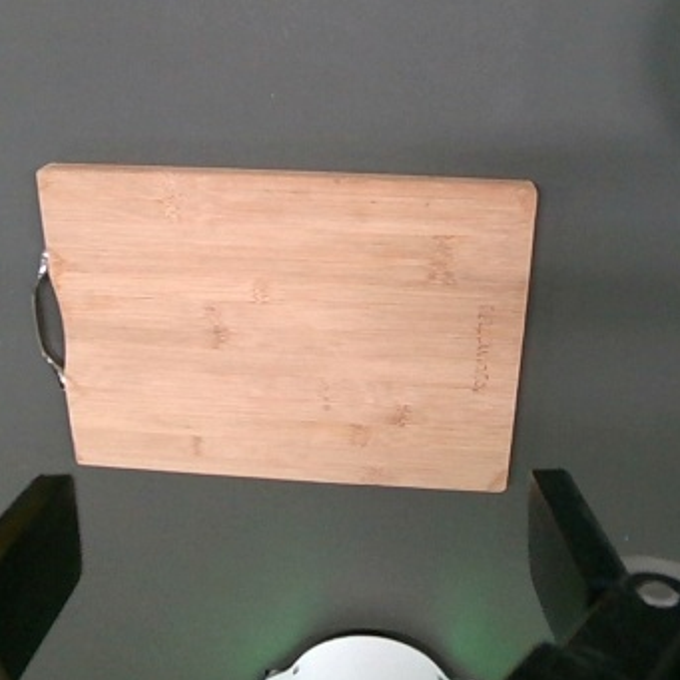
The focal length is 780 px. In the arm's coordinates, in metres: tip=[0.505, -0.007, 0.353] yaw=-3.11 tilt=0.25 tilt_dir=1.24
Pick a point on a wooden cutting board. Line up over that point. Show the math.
Wooden cutting board: at (292, 328)
Going straight down, the gripper lands at: (386, 149)
Error right in the image: about -0.067 m
Error up in the image: about -0.125 m
Image right, in the arm's axes = (cos(yaw), sin(yaw)) = (cos(-3.11), sin(-3.11)) = (-1.000, -0.032)
Image up, in the arm's axes = (-sin(yaw), cos(yaw)) = (0.032, -1.000)
Move = error right * image right + error up * image up = -0.067 * (-1.000, -0.032) + (-0.125) * (0.032, -1.000) = (0.063, 0.127) m
Target = tip + move = (0.505, -0.007) + (0.063, 0.127) = (0.568, 0.120) m
Distance to move = sqrt(0.063^2 + 0.127^2) = 0.142 m
Already lined up (within 0.02 m)? 0.142 >= 0.02, so no
